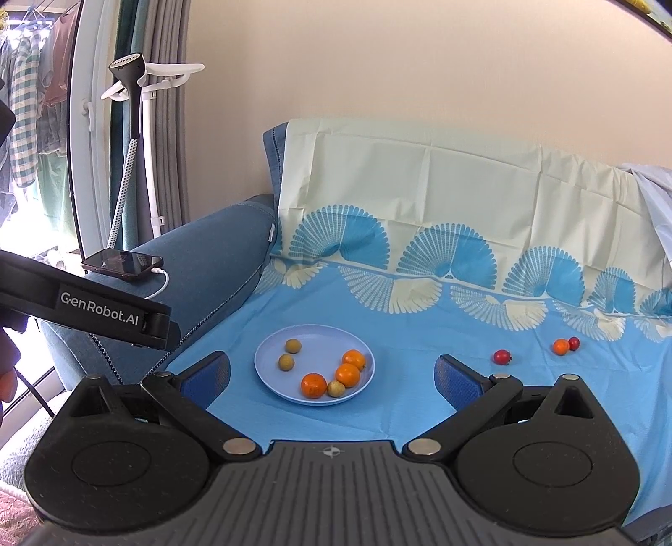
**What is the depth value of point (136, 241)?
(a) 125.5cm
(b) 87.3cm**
(b)

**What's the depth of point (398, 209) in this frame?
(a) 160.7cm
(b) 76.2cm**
(b)

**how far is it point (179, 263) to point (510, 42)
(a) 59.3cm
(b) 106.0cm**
(b)

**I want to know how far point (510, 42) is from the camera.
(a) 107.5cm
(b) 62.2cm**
(b)

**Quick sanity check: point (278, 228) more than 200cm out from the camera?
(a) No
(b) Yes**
(a)

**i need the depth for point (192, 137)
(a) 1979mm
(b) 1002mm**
(b)

